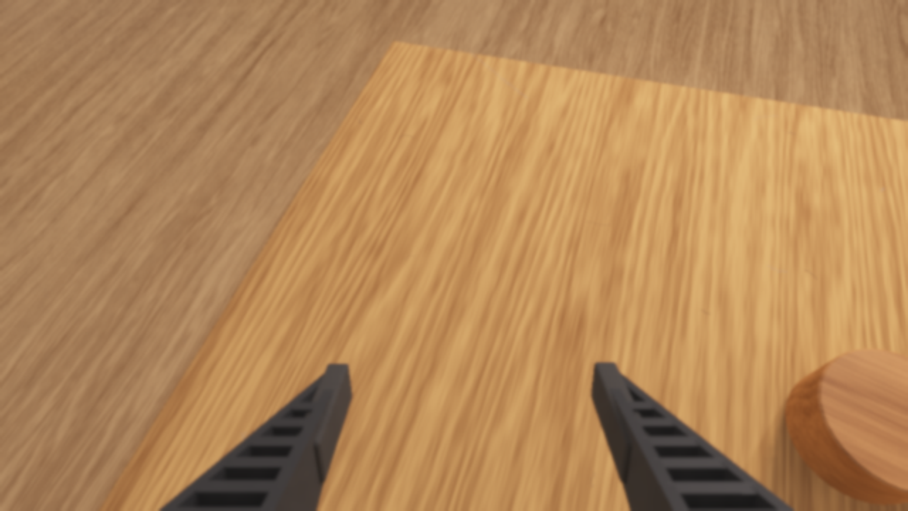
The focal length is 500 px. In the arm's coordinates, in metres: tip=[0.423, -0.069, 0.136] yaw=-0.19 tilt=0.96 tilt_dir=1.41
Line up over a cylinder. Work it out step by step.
Cylinder: at (856, 425)
Where the gripper would land if lowered straight down: (478, 444)
Gap right in the picture: about 0.126 m
Gap up in the picture: about 0.001 m
Picture right, in the arm's axes = (cos(yaw), sin(yaw)) = (cos(-0.19), sin(-0.19)) = (0.982, -0.189)
Picture up, in the arm's axes = (-sin(yaw), cos(yaw)) = (0.189, 0.982)
Move = gap right * picture right + gap up * picture up = 0.126 * (0.982, -0.189) + 0.001 * (0.189, 0.982) = (0.124, -0.023) m
New position = tip + move = (0.423, -0.069) + (0.124, -0.023) = (0.547, -0.092) m
Length of the move = sqrt(0.124^2 + (-0.023)^2) = 0.126 m
Already lined up (within 0.02 m)? 0.126 >= 0.02, so no
